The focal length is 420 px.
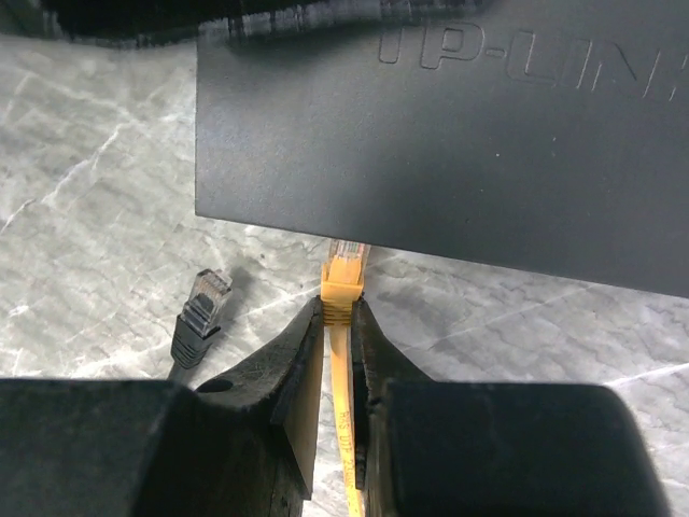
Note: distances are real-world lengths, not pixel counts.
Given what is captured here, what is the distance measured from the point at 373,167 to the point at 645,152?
0.201ft

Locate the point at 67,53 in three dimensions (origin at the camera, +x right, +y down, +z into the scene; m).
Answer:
(-0.092, -0.066, 0.135)

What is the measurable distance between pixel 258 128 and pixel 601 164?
81mm

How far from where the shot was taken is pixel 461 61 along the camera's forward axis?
9.2cm

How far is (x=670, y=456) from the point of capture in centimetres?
15.6

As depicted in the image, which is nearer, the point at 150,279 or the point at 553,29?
the point at 553,29

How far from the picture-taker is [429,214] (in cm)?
10.6

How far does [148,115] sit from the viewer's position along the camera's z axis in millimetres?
138

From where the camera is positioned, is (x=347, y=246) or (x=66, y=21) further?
(x=347, y=246)

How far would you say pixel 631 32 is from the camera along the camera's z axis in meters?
0.09

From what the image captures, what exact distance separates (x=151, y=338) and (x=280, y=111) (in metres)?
0.12

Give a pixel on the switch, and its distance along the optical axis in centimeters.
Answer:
(484, 139), 9.7 centimeters

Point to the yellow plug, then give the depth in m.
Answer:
(347,264), 0.134 m

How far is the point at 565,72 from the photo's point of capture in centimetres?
9.0

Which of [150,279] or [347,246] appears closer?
[347,246]

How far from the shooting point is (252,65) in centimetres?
10.0

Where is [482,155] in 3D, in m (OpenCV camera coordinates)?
(0.030, -0.023, 0.098)

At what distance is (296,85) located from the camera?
9.9 cm

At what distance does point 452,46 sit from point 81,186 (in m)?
0.14
